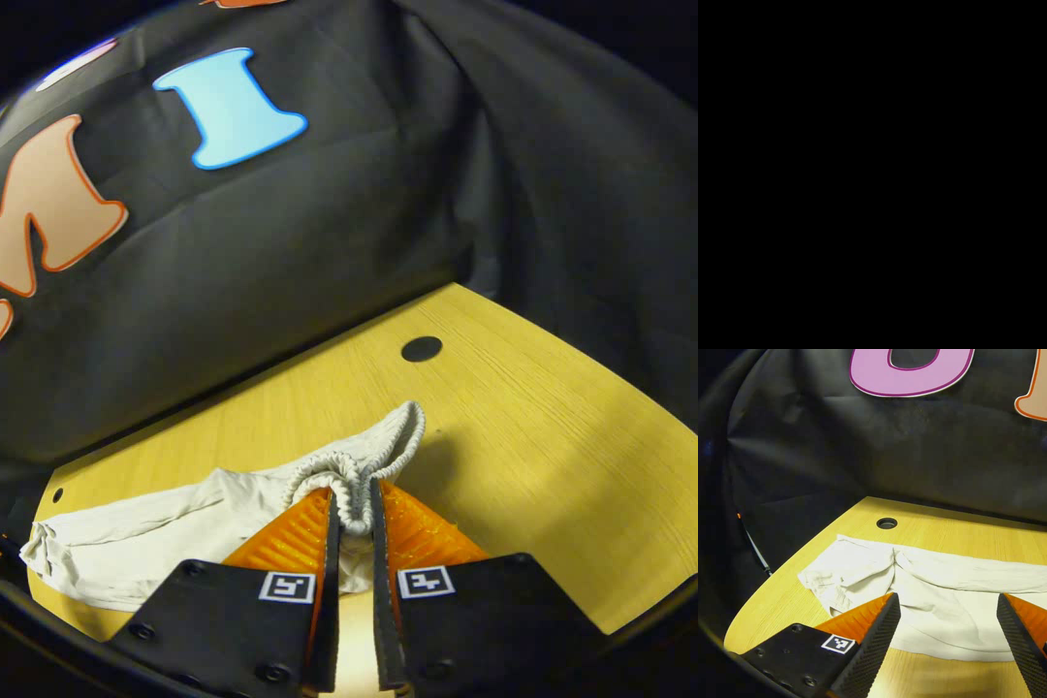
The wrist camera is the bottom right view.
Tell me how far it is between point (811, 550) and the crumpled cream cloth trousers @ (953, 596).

32.6 centimeters

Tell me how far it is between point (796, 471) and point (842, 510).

21.6 centimeters

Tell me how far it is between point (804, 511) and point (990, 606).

60.8 centimeters

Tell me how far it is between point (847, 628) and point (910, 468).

41.8 centimeters

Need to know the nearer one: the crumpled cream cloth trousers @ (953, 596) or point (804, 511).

the crumpled cream cloth trousers @ (953, 596)

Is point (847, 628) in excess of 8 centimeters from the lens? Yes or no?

yes

